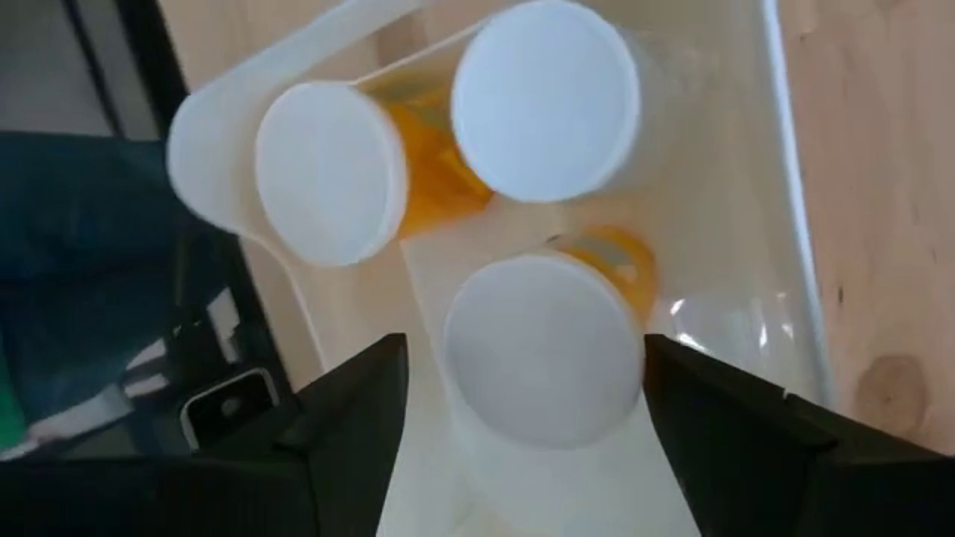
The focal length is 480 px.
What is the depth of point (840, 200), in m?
0.13
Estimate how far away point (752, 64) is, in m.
0.14
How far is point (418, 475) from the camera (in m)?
0.23
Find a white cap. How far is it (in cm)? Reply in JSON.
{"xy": [330, 151], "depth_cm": 11.7}
